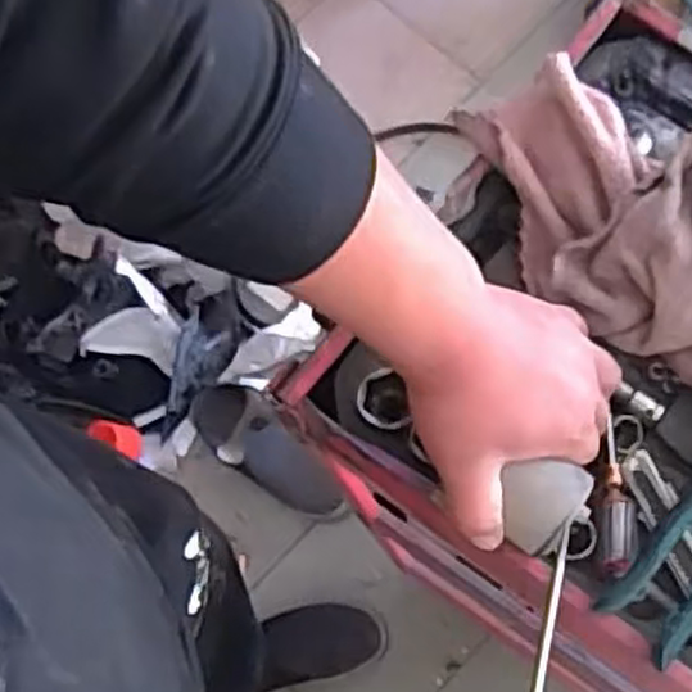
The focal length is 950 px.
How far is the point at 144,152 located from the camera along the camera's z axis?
0.363 metres

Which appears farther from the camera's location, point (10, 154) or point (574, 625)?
point (574, 625)

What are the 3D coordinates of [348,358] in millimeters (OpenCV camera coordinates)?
(4, 10, 639)

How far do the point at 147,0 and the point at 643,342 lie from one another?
378mm

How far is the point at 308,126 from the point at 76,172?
8.7 cm

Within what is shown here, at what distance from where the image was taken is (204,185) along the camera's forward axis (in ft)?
1.243

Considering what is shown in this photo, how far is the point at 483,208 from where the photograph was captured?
0.665 m

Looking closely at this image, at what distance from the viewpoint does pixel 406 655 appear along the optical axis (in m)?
1.317

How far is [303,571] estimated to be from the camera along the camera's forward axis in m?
1.381

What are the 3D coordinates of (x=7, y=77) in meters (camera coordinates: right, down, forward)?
(-0.098, -0.077, 0.339)

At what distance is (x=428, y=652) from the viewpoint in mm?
1311

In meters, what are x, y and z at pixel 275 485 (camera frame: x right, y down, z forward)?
(-0.098, 0.205, 1.411)

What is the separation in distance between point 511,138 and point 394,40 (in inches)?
42.93

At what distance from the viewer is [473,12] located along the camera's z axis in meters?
1.739

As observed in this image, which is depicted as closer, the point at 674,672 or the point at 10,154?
the point at 10,154

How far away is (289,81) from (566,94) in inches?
11.90

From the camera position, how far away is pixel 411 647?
51.94 inches

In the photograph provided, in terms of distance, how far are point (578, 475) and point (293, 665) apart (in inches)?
34.01

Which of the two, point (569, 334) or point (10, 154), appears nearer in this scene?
point (10, 154)

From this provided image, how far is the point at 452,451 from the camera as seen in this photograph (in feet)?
1.668

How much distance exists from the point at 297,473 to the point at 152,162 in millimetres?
1064
